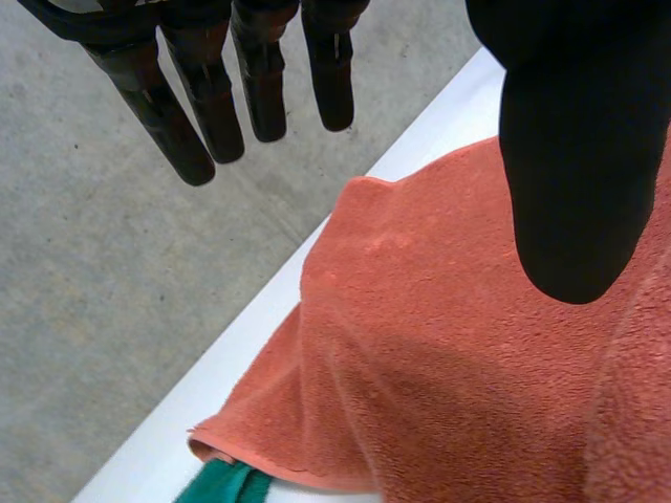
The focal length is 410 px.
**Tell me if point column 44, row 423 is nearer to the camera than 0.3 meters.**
no

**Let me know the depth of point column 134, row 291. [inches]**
22.4

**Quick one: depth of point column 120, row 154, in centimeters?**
55.8

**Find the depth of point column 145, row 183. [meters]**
0.573

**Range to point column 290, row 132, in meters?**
0.679

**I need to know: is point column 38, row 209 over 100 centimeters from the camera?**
no

